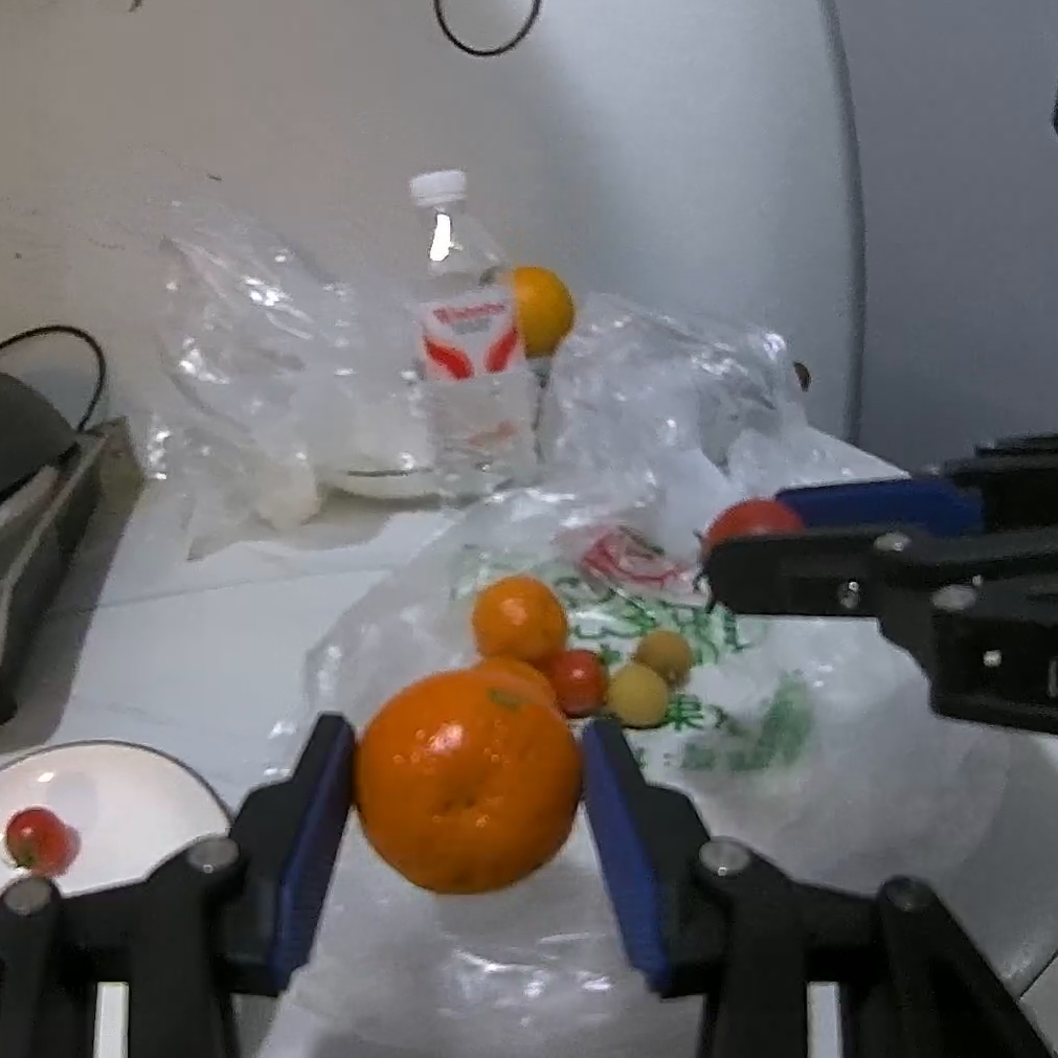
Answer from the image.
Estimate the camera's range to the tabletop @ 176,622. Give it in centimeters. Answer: 37.4 cm
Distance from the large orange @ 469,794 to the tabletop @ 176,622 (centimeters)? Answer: 32.6 cm
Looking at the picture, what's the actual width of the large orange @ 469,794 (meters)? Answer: 0.041 m
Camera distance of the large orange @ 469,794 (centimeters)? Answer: 10.3 cm
